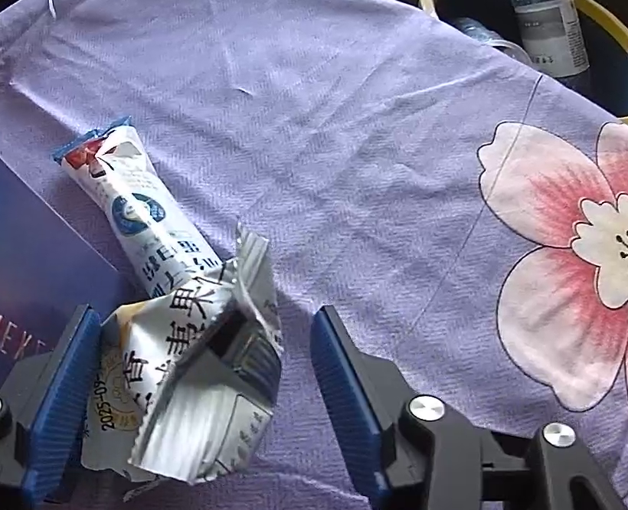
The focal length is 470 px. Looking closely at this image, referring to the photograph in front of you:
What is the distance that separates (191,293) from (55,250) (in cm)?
4.1

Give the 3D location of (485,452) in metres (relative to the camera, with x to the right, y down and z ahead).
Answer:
(0.031, 0.034, 0.074)

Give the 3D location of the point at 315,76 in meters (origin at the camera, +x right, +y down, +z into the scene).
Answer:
(0.003, -0.088, 0.225)

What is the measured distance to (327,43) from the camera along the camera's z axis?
24.0 centimetres

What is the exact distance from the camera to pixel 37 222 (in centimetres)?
10.2

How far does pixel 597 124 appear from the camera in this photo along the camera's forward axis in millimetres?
213

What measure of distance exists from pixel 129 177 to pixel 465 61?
18.5 cm

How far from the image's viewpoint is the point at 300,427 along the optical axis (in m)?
0.143

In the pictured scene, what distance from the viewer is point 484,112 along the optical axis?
0.215 m

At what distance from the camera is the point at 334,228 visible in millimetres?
179

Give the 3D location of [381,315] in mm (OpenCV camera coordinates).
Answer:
(24, 21, 162)

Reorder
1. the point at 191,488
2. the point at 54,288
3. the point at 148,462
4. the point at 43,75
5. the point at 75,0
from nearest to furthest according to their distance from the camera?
the point at 148,462
the point at 54,288
the point at 191,488
the point at 43,75
the point at 75,0

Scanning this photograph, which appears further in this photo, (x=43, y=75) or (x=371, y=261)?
(x=43, y=75)

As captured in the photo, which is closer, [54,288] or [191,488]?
[54,288]

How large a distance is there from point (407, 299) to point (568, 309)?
0.221 feet

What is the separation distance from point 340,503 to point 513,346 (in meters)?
0.079

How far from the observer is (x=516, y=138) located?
0.207 meters

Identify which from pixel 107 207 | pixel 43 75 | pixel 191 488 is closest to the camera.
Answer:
pixel 191 488

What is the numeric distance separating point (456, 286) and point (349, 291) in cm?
4.0

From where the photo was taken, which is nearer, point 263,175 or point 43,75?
point 263,175

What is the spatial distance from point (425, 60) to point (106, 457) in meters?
0.231

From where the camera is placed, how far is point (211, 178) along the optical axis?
7.47 inches

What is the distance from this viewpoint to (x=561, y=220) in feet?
0.604
